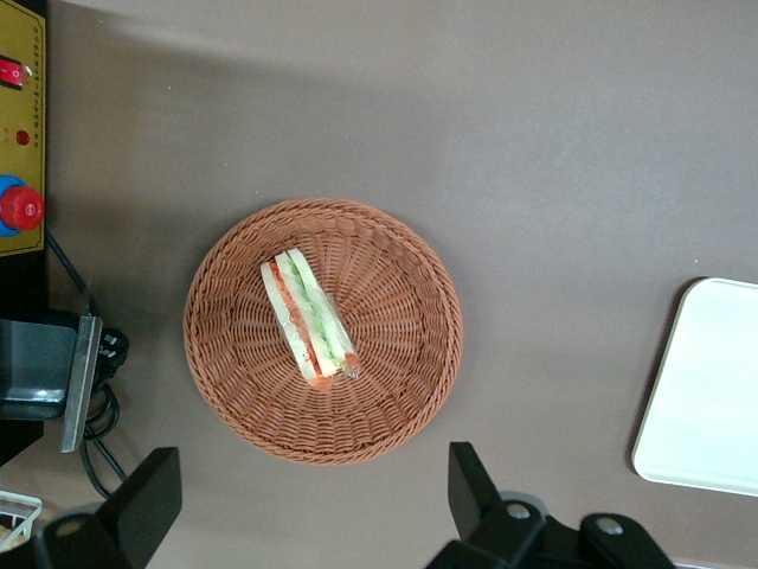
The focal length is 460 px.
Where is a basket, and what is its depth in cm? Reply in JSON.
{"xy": [397, 368], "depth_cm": 53.5}
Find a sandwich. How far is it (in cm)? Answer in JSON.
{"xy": [308, 318], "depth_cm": 43.5}
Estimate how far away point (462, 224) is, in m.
0.515
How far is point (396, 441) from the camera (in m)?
0.511
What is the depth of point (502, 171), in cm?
50.3
